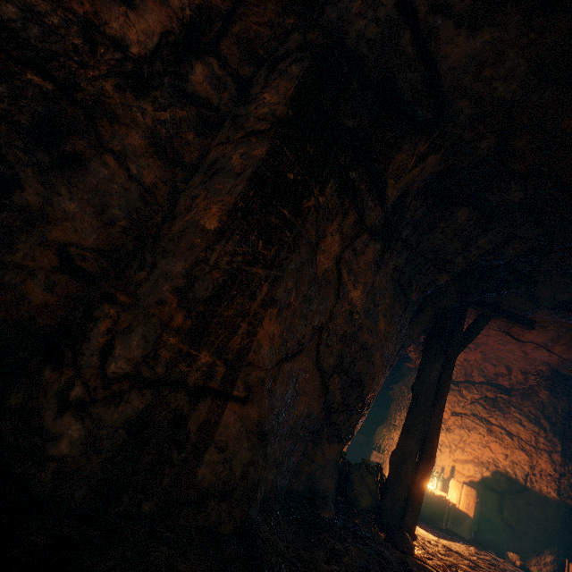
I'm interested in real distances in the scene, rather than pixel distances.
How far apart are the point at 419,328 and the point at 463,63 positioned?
389cm

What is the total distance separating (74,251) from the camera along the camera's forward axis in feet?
8.70

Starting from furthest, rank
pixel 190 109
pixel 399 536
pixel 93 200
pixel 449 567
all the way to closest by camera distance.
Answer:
pixel 449 567, pixel 399 536, pixel 190 109, pixel 93 200

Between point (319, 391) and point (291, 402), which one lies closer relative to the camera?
point (291, 402)

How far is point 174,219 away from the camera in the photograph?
244cm

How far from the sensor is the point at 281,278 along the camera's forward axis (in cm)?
252

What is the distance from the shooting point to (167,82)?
2.88 meters

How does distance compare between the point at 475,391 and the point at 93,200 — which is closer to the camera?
the point at 93,200

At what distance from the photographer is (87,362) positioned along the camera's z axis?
1.93 metres

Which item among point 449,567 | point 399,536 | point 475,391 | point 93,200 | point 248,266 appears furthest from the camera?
point 475,391

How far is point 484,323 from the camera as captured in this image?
218 inches

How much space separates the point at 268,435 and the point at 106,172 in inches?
114

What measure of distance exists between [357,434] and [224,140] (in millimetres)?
9795

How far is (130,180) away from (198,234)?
4.30 feet

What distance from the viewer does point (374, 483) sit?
4.57 m

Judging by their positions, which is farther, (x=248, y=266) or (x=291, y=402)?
(x=291, y=402)

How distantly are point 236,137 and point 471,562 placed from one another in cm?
713

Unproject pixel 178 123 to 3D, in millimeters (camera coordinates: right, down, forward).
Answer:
(-1159, -1746, 3078)

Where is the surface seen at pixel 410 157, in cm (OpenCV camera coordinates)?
(149, -153, 342)

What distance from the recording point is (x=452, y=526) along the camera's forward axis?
22.8 feet

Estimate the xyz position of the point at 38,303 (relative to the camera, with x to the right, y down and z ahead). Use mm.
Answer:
(-2128, 150, 2463)

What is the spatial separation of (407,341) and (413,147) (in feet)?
10.7

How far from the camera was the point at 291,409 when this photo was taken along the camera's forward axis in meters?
3.22
